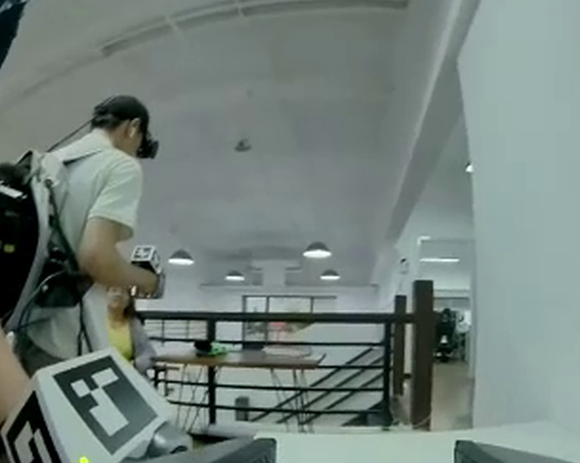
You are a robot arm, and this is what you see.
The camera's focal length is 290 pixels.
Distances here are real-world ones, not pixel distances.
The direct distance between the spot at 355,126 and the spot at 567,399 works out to 3752 millimetres.
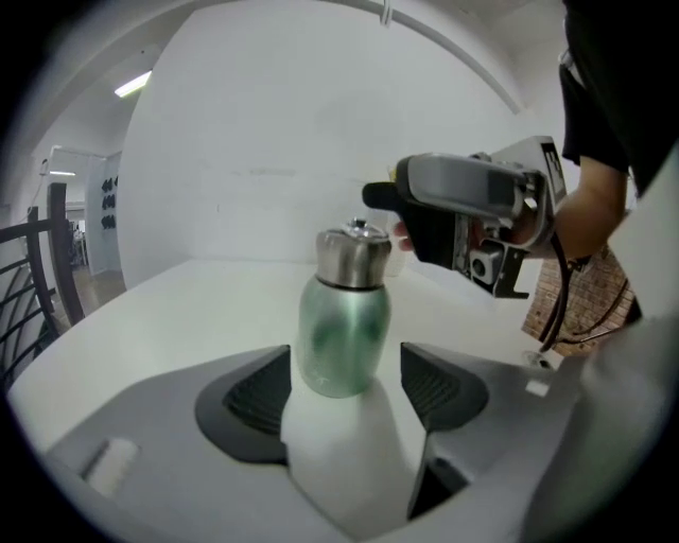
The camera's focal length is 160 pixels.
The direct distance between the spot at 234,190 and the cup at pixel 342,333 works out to 522 millimetres.
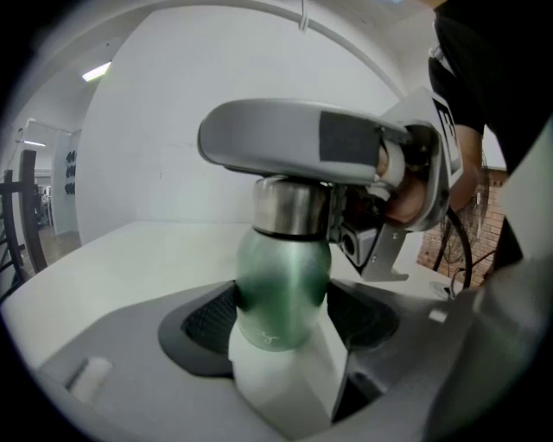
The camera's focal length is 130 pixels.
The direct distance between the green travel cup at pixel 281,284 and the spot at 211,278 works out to 191 millimetres.
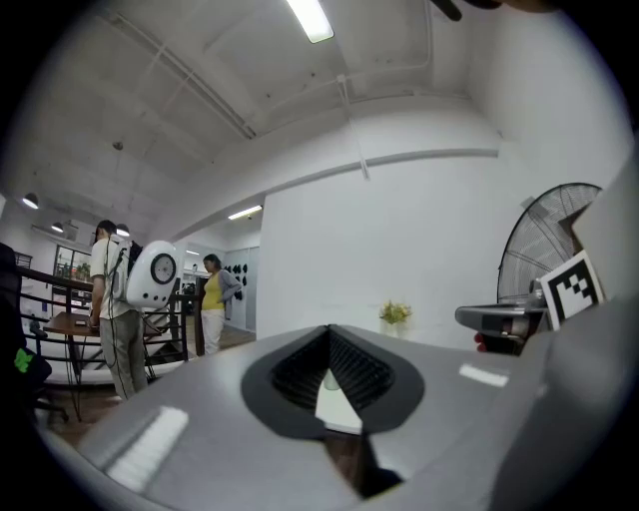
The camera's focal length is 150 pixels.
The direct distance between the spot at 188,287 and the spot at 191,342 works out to 2692 millimetres.
